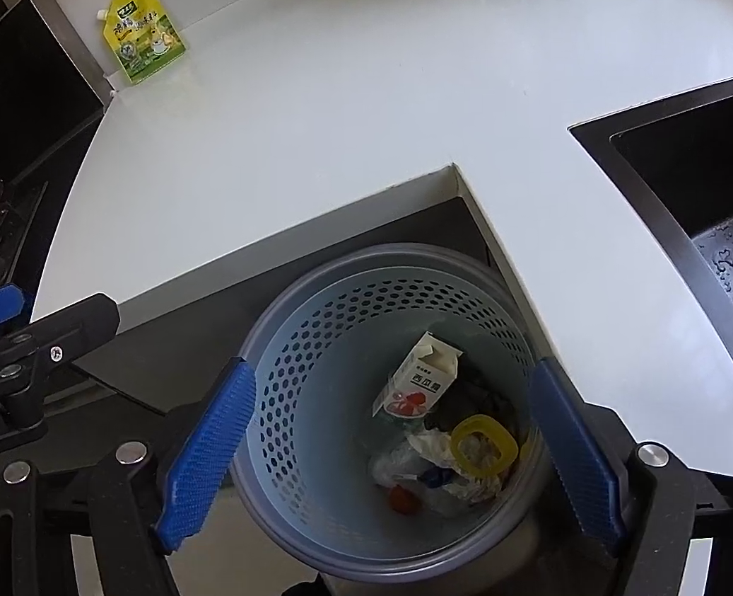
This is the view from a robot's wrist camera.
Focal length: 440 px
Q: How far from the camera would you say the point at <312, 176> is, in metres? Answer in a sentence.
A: The camera is 0.348 m from the point at <312, 176>.
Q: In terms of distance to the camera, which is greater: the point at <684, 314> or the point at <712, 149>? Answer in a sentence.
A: The point at <712, 149> is farther.
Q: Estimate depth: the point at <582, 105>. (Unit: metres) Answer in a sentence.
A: It's 0.299 m away.
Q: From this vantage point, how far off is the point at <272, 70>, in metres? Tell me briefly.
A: Estimated at 0.484 m.
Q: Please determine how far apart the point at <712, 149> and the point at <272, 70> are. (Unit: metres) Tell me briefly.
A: Around 0.511 m, point to point.
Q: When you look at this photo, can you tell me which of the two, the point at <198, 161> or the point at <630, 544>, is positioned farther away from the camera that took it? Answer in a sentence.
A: The point at <198, 161> sits farther back.
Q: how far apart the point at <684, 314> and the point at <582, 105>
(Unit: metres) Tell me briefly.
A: About 0.197 m apart.
